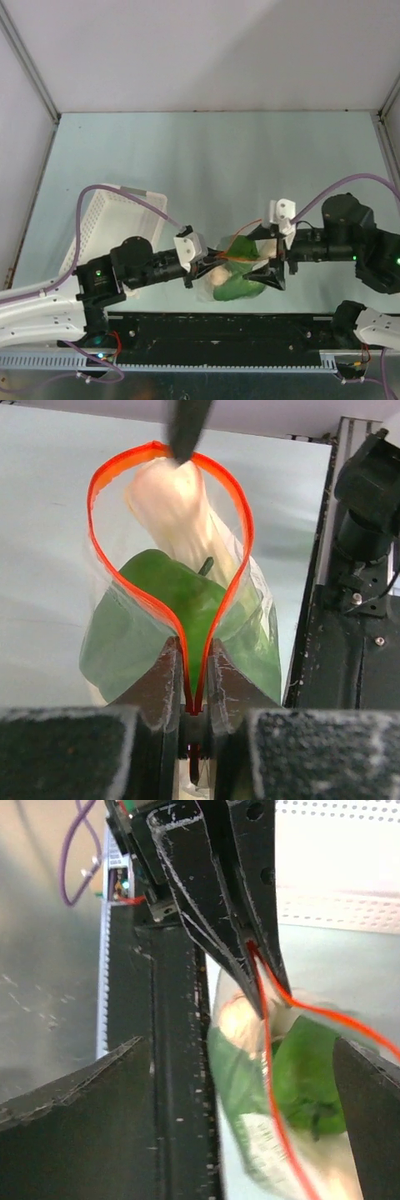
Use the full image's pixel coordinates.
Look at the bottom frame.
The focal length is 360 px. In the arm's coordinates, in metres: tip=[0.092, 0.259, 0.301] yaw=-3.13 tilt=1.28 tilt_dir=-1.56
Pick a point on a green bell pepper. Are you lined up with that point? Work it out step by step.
Green bell pepper: pixel (307, 1075)
Going straight down, the gripper lands at: (243, 1081)
Gap right in the picture ~ 0.038 m
Gap up in the picture ~ 0.000 m
Picture right, in the arm's axes = (cos(yaw), sin(yaw)) = (cos(-3.13), sin(-3.13)) = (-1.000, -0.012)
Picture up, in the arm's axes = (-sin(yaw), cos(yaw)) = (0.012, -1.000)
Move = gap right * picture right + gap up * picture up = 0.038 * (-1.000, -0.012) + 0.000 * (0.012, -1.000) = (-0.038, 0.000) m
Goal = tip + move = (0.092, 0.259) + (-0.038, 0.000) = (0.054, 0.259) m
Distance to move = sqrt((-0.038)**2 + 0.000**2) = 0.038 m
Lined up (within 0.02 m)? 0.038 >= 0.02, so no
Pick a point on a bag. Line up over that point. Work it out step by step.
Bag: pixel (253, 1075)
Going straight down, the gripper lands at: (243, 1081)
Gap right in the picture ~ 0.007 m
Gap up in the picture ~ 0.003 m
Picture right, in the arm's axes = (cos(yaw), sin(yaw)) = (cos(-3.13), sin(-3.13)) = (-1.000, -0.012)
Picture up, in the arm's axes = (-sin(yaw), cos(yaw)) = (0.012, -1.000)
Move = gap right * picture right + gap up * picture up = 0.007 * (-1.000, -0.012) + 0.003 * (0.012, -1.000) = (-0.007, -0.003) m
Goal = tip + move = (0.092, 0.259) + (-0.007, -0.003) = (0.085, 0.256) m
Distance to move = sqrt((-0.007)**2 + (-0.003)**2) = 0.008 m
Lined up before moving (within 0.02 m)? 0.008 < 0.02, so yes
